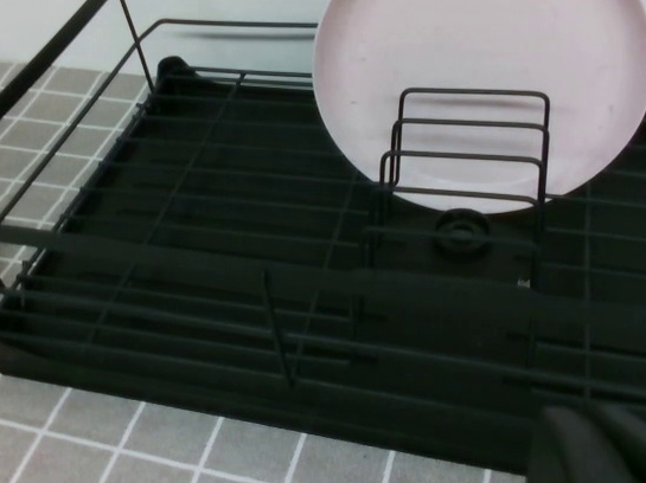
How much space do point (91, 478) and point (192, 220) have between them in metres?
0.220

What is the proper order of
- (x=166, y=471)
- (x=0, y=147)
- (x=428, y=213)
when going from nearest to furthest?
(x=166, y=471) < (x=428, y=213) < (x=0, y=147)

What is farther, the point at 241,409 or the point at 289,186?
the point at 289,186

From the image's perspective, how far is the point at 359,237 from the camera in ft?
1.761

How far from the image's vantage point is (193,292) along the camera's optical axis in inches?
20.14

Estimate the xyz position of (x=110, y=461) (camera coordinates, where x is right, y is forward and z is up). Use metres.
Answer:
(-0.129, 0.433, -0.134)

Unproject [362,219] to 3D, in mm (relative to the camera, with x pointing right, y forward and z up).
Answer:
(30, 549, 17)

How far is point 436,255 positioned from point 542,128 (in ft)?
0.359

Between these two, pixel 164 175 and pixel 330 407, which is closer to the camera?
pixel 330 407

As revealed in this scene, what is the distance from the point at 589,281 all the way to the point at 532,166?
0.088 m

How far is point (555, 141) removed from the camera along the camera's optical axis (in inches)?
19.60

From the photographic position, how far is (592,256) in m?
0.489

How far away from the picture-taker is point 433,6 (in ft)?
1.600

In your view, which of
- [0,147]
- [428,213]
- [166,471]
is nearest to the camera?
[166,471]

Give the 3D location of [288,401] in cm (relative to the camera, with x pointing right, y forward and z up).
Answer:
(-2.1, 43.7, -9.9)

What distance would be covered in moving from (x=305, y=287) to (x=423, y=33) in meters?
0.240

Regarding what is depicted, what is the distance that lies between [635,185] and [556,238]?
77 millimetres

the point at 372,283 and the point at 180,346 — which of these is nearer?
the point at 372,283

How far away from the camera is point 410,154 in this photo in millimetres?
509

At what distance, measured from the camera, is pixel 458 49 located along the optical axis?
0.496 meters

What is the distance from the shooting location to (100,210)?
597mm

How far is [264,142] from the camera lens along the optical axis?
2.089 ft

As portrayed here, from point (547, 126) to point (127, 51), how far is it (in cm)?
41.7
